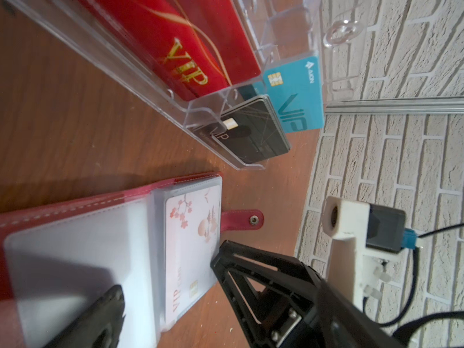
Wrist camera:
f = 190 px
Q: If a vertical line swept across the image from left to right, which would it hit last: the teal VIP card seen at 291,86 or the red VIP card seen at 186,38?
A: the teal VIP card
Q: Moving the red VIP card seen at 186,38 and the teal VIP card seen at 291,86 only sideways so that one eclipses the other as seen from the camera, which does the eclipsing, the red VIP card seen at 186,38 or the teal VIP card seen at 291,86?
A: the red VIP card
Q: If the red VIP card seen at 186,38 were perfectly sharp in this shot, would any blur on the teal VIP card seen at 291,86 come from it being behind the focus or in front of the focus?
A: behind the focus
Q: Project the centers of the red VIP card seen at 186,38 and the teal VIP card seen at 291,86 onto the image's horizontal axis. Which end of the resulting interval, left or right, comes from the teal VIP card seen at 291,86?
A: right
